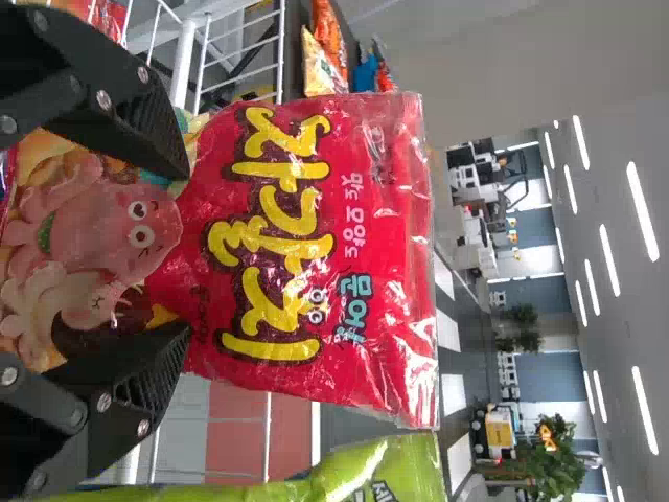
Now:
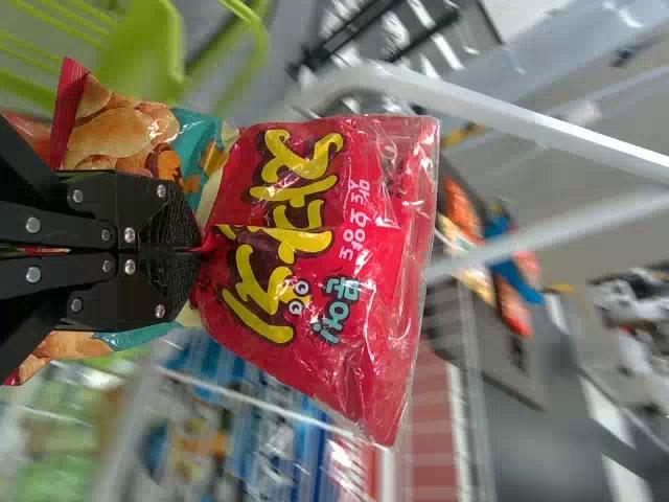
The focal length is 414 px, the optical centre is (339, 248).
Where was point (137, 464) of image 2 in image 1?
out of view
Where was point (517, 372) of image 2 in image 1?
hidden
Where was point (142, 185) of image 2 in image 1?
moved
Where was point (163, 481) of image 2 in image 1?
out of view
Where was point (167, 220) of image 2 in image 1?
moved
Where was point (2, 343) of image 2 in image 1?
on the gripper
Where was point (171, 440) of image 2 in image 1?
out of view
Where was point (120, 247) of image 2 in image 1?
moved
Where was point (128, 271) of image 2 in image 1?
moved
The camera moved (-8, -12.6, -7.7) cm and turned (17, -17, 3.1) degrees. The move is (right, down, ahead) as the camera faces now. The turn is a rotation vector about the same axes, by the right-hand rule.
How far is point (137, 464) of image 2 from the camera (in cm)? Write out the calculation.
Match in image 1: out of view, so can't triangulate
Depth by eye: about 39.0 cm
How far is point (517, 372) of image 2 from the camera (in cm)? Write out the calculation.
Match in image 1: hidden, so can't triangulate
Depth by eye: about 127.4 cm
